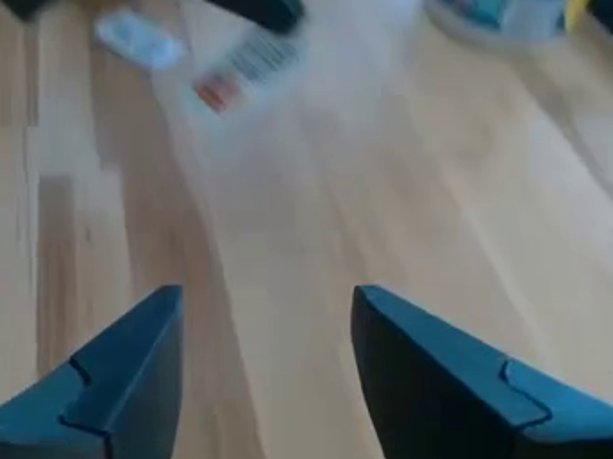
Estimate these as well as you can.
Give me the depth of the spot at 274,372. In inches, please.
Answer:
10.0 in
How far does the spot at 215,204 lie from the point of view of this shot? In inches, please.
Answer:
11.9 in
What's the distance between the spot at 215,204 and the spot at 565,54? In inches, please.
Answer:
11.2 in
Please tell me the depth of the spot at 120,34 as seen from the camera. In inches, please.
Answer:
14.7 in
